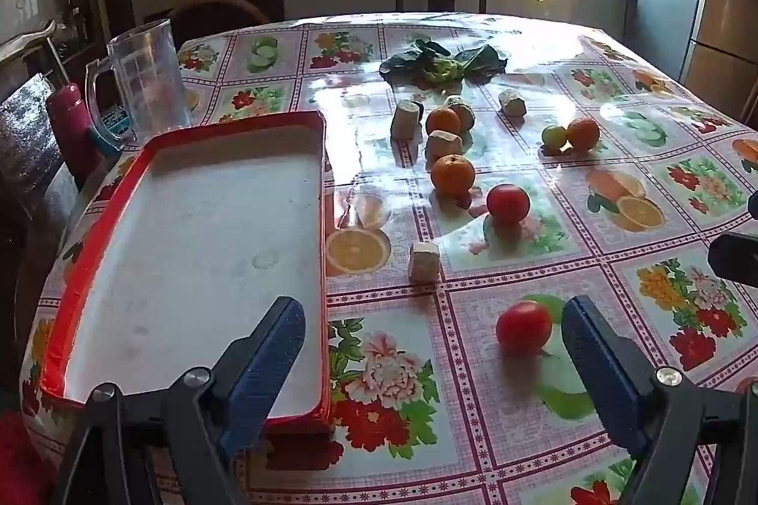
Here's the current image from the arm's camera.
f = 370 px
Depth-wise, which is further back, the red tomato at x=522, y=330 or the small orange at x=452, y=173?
small orange
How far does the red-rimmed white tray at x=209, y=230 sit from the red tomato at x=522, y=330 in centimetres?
24.4
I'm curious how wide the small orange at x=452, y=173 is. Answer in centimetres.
3.5
